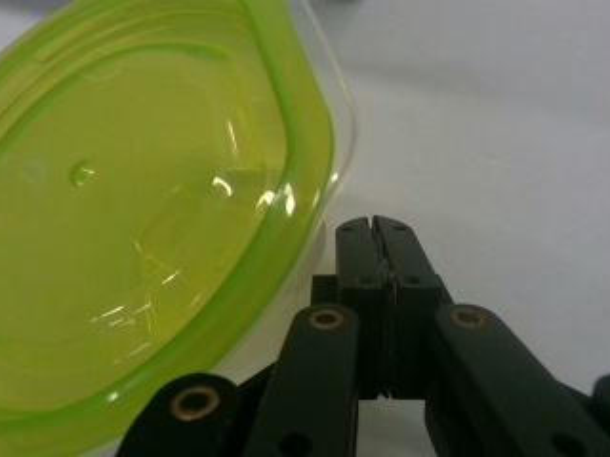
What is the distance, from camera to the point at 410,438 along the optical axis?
115mm

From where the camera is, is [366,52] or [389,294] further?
[366,52]

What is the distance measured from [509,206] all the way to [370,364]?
7.5 cm

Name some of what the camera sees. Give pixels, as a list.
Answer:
- green bowl (124, 218)

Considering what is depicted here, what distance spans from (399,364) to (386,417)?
0.053m

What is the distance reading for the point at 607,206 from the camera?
0.376 feet

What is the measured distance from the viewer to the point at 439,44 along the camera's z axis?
0.154 m

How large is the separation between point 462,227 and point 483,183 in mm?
17

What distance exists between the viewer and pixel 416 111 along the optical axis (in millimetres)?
145

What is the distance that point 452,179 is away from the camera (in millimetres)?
132

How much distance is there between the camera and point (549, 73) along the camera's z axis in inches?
5.37

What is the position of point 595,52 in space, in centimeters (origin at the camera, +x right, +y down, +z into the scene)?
(10.0, -6.1, 13.5)

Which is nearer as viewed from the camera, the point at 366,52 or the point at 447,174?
the point at 447,174

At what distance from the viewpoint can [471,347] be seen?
6.1cm

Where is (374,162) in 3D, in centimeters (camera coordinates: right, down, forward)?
(2.4, -2.3, 14.2)

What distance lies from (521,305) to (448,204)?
0.121 ft

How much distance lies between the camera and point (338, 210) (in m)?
0.128
